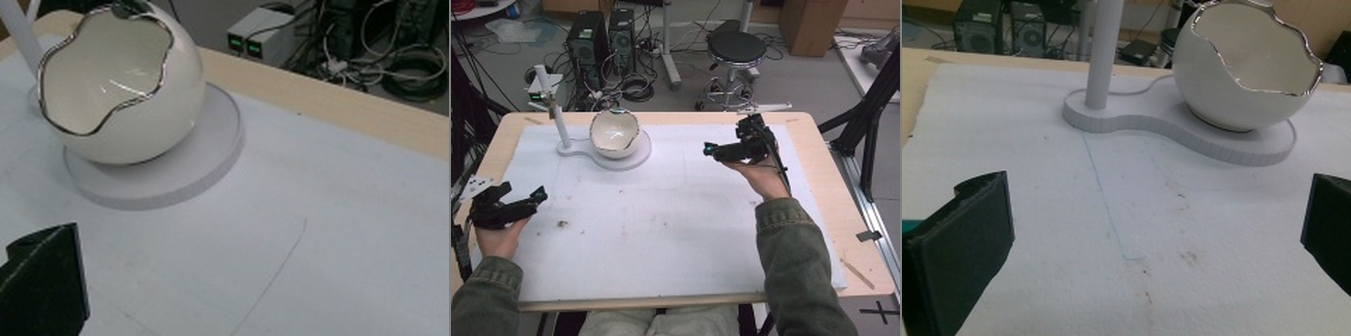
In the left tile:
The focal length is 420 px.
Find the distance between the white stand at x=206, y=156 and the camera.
35.5 cm
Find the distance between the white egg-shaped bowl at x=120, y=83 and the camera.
38.3 cm
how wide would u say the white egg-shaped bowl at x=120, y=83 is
11.8 cm
